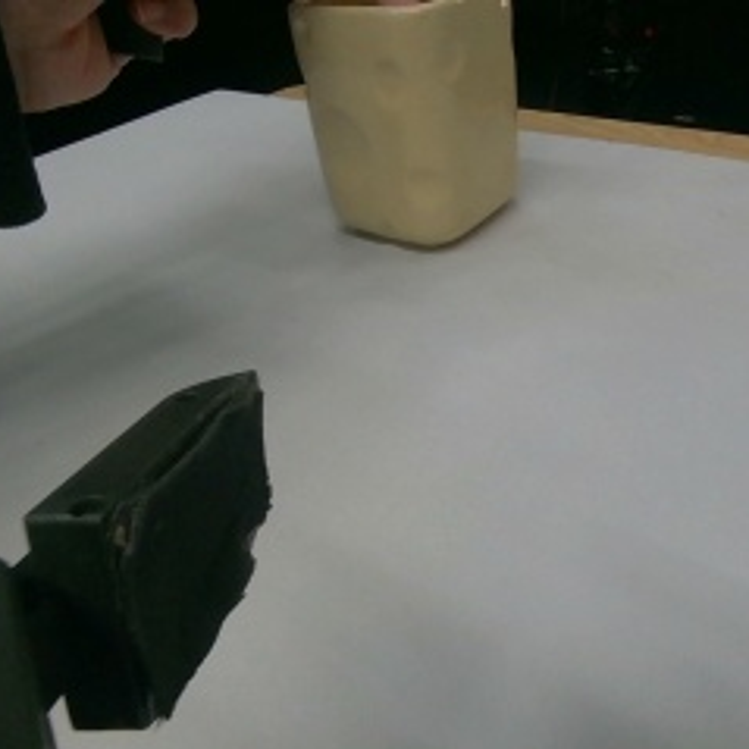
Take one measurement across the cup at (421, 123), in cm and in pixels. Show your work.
Physical size ≈ 10.0 cm
Endpoints: (311, 123), (515, 123)
Size in pixels = 515 - 311 = 204 px
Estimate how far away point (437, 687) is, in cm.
16.4
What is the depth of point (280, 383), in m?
0.265
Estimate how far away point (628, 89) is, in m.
1.790
